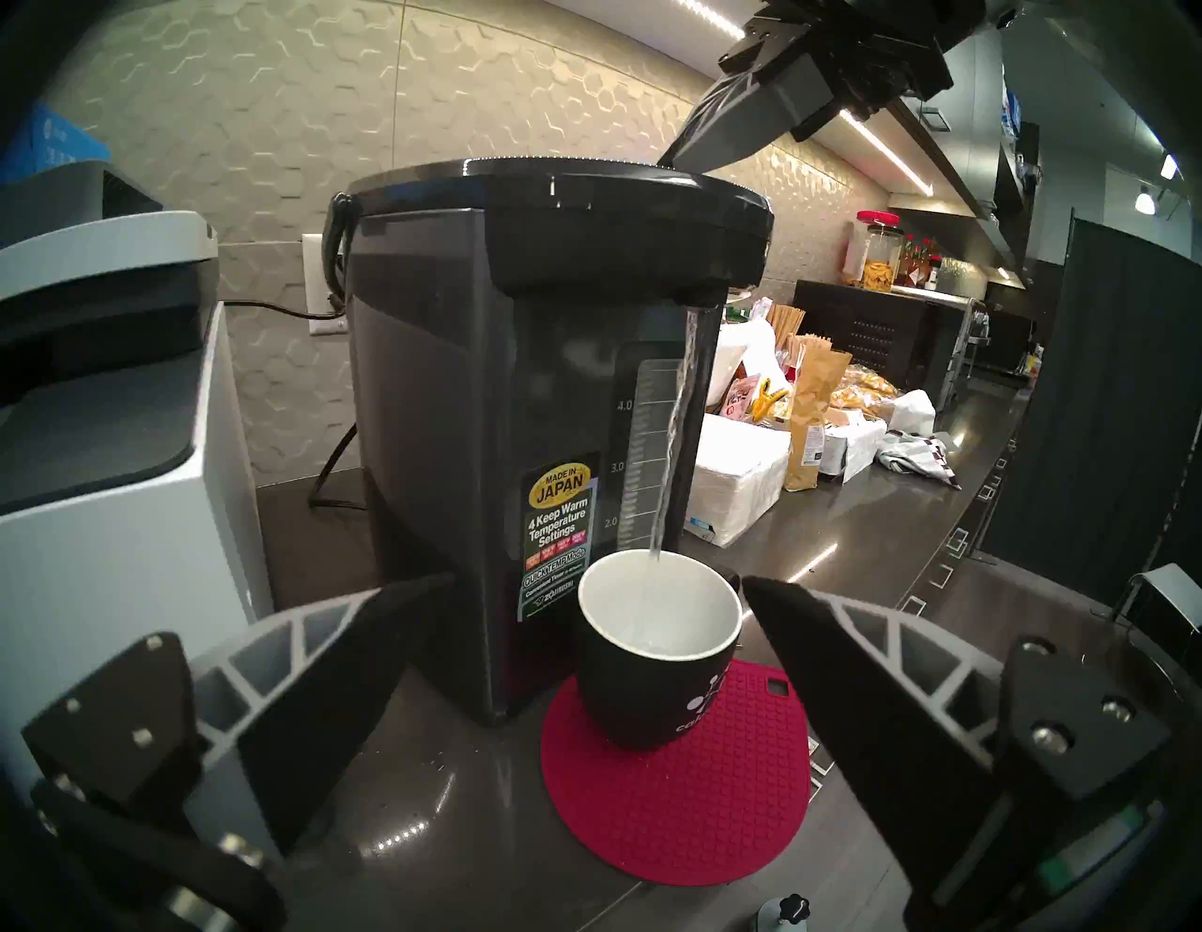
In real life, the cup at [651, 677] is about 11.9 cm long.
The real width of the cup at [651, 677] is roughly 8.4 cm.
